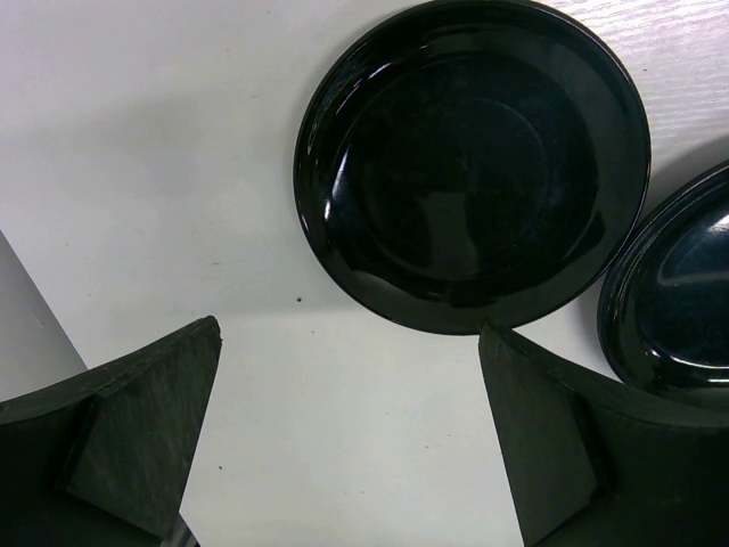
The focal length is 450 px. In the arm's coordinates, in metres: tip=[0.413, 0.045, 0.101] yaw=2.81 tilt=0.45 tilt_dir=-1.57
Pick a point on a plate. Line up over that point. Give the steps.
Plate: pixel (472, 164)
Going straight down, the gripper lands at: (380, 238)
Offset right in the picture ≈ 0.042 m
Offset up in the picture ≈ 0.038 m
Picture right, in the arm's axes = (cos(yaw), sin(yaw)) = (cos(2.81), sin(2.81)) = (-0.946, 0.326)
Picture up, in the arm's axes = (-sin(yaw), cos(yaw)) = (-0.326, -0.946)
Move = offset right * picture right + offset up * picture up = 0.042 * (-0.946, 0.326) + 0.038 * (-0.326, -0.946) = (-0.052, -0.022) m
New position = tip + move = (0.413, 0.045) + (-0.052, -0.022) = (0.361, 0.023) m
Length of the move = sqrt((-0.052)^2 + (-0.022)^2) = 0.056 m
Lined up already (within 0.02 m)? 0.056 >= 0.02, so no
